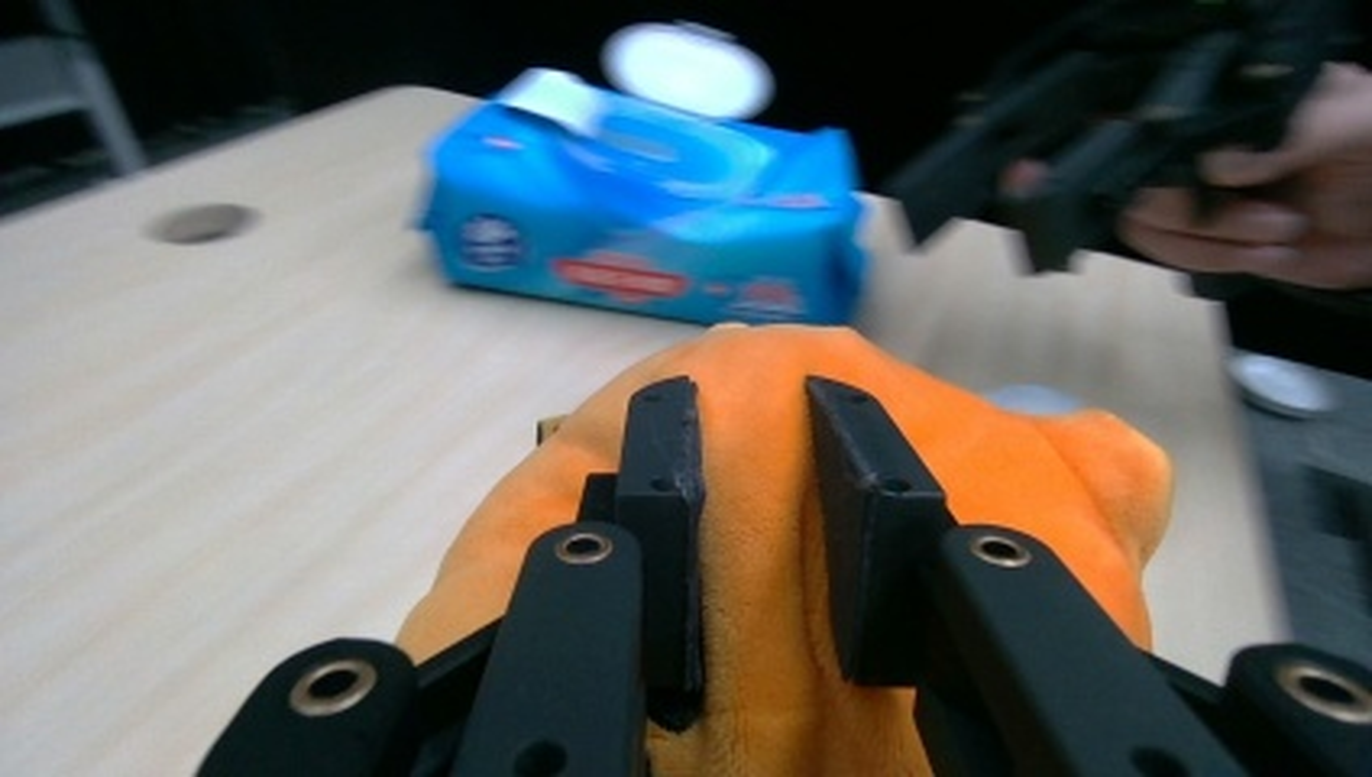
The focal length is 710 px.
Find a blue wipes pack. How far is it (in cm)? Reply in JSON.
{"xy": [622, 202], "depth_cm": 30.8}
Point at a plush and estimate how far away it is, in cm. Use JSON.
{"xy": [1056, 477], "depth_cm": 9.8}
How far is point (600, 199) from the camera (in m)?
0.308
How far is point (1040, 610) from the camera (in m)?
0.062
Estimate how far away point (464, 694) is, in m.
0.066
